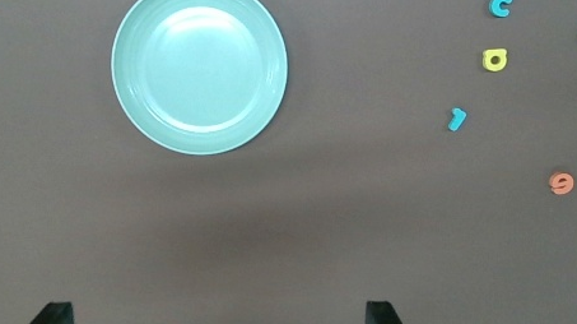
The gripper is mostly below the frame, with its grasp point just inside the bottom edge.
> What depth would a depth sensor at the camera report for the green plate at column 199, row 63? Use inches. No need to be exact. Answer in JSON.
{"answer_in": 22}
> Say the move that gets the fingers lined up with the green plate. Use inches. No need to be exact. Answer in JSON. Count right and up as positive.
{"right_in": -2, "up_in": 4}
